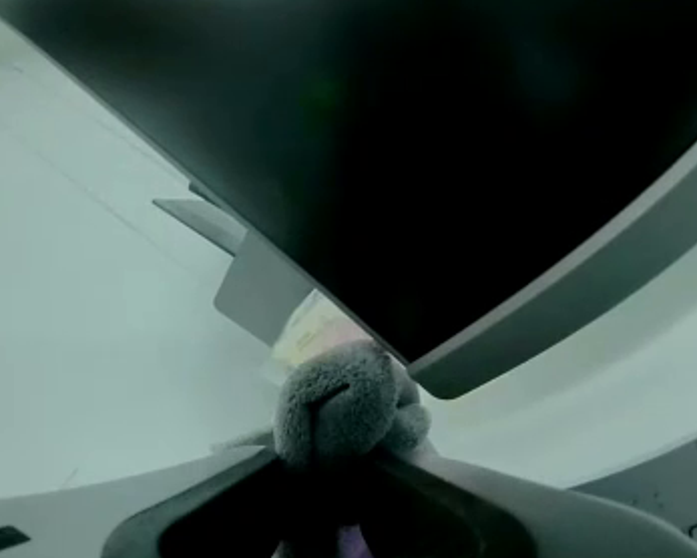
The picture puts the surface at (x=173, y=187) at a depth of 98.2 centimeters.
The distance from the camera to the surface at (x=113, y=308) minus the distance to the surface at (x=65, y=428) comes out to 20.7 centimeters.
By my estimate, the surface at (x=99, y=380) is 52.3 centimeters from the camera.
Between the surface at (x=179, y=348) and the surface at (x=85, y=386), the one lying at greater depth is the surface at (x=179, y=348).
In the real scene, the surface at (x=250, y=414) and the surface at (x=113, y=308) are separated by 44.2 centimeters, point to point.
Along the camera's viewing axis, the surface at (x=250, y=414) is 69.4 centimeters out.
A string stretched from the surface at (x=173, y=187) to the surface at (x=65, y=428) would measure 85.3 centimeters.
